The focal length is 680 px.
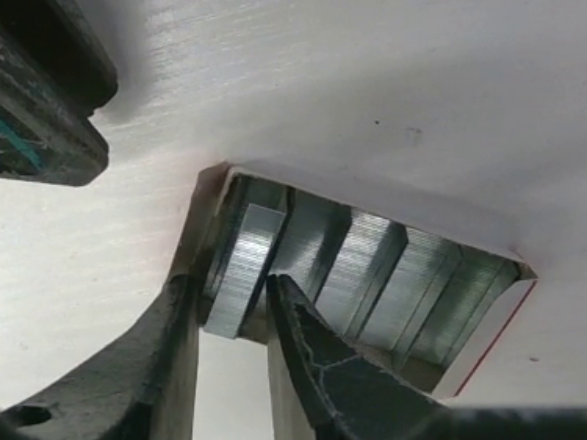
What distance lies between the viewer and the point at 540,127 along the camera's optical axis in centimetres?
13.9

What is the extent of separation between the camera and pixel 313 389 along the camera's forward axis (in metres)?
0.084

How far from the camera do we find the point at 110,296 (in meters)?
0.164

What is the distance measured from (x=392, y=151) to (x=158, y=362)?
0.072 m

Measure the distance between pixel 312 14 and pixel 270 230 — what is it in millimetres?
45

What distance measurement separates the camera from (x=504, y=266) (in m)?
0.155

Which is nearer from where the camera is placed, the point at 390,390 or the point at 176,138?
the point at 390,390

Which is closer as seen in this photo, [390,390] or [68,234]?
[390,390]

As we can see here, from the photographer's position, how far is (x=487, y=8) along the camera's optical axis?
0.414 feet

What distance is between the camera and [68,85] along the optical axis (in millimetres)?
121

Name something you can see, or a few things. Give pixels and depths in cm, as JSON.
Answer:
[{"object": "outermost strip", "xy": [243, 263], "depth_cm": 14.6}]

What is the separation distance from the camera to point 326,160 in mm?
143

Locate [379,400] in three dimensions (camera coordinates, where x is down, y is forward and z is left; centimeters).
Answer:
(2.1, 8.0, -1.0)

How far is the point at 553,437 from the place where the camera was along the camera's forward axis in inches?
1.35

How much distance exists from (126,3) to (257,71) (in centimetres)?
2.8

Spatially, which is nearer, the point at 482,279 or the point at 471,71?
the point at 471,71

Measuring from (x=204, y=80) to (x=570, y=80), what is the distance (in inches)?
2.78

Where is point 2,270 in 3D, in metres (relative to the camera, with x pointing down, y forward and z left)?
(0.012, 0.160, 0.071)
